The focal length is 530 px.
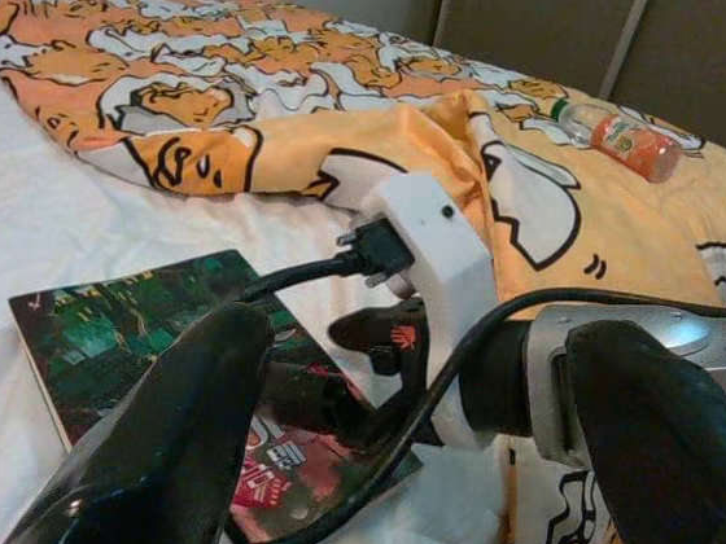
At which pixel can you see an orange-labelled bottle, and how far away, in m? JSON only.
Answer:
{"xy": [622, 139], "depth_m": 0.649}

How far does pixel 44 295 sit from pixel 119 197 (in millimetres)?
157

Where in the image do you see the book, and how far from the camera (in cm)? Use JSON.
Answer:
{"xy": [110, 317], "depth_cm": 30.5}

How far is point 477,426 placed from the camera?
203mm

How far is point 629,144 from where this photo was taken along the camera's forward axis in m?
0.641

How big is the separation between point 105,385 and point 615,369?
256mm

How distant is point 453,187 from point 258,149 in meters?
0.168

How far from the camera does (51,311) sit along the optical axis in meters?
0.300

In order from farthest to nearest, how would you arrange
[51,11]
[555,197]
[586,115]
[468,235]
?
[51,11] → [586,115] → [555,197] → [468,235]

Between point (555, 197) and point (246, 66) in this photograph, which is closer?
point (555, 197)

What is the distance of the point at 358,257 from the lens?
19.5cm

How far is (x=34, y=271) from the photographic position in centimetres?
35.2

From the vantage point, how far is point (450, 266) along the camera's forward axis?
20.0 cm

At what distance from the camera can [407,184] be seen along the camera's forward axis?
0.686 feet

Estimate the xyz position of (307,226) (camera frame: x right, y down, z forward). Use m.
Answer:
(-0.045, -0.037, 0.439)

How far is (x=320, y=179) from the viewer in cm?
44.6

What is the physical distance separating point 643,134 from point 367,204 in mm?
567

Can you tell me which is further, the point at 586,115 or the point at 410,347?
the point at 586,115

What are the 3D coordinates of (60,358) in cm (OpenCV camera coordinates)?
(-15.7, 4.5, 27.8)
